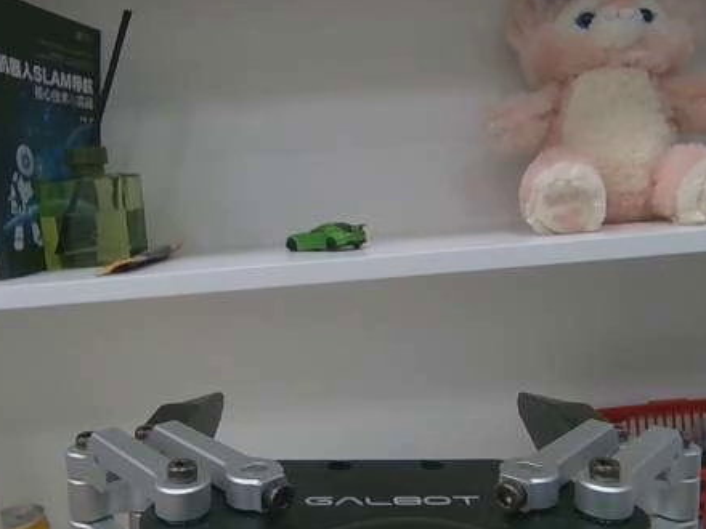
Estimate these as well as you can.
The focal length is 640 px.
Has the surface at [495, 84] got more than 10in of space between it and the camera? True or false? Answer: True.
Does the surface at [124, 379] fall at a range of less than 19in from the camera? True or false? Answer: False.
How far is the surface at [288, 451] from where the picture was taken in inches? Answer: 30.2
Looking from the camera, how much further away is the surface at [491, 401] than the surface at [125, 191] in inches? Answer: 6.3
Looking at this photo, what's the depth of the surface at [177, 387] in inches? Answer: 29.8
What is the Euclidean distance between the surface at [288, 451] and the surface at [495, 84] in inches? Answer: 19.6
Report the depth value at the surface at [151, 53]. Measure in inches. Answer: 28.0
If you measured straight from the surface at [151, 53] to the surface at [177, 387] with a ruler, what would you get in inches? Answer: 15.4
